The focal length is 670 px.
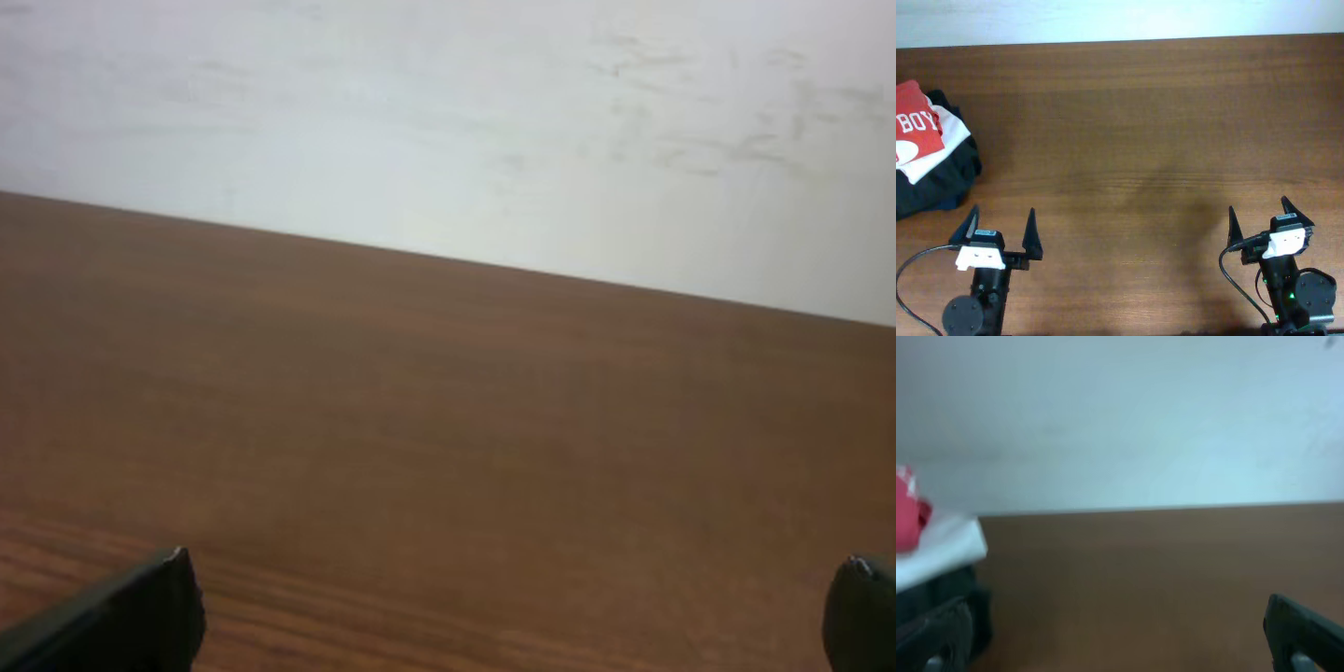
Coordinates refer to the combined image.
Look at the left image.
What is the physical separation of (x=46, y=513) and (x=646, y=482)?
30.8cm

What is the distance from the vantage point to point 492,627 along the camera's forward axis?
28.9cm

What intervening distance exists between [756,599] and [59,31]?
2.312ft

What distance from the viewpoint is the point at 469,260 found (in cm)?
64.1

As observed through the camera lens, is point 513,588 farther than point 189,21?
No

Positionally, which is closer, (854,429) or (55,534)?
(55,534)

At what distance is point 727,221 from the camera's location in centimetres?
57.1

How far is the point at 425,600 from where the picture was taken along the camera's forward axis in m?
0.300

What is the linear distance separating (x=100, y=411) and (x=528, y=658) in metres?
0.286

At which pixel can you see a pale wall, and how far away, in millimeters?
(479, 112), 577 millimeters

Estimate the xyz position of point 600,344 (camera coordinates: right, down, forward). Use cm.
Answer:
(12.0, 0.6, 51.4)

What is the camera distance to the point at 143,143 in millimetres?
659

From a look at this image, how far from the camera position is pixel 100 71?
63.4cm

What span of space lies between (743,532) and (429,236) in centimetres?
39.6

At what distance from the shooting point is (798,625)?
292 mm

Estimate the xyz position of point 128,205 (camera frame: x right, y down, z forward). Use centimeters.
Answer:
(-31.2, -12.9, 69.4)

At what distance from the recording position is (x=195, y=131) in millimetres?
640

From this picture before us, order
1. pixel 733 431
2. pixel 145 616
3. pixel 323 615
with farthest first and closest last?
pixel 733 431 → pixel 323 615 → pixel 145 616
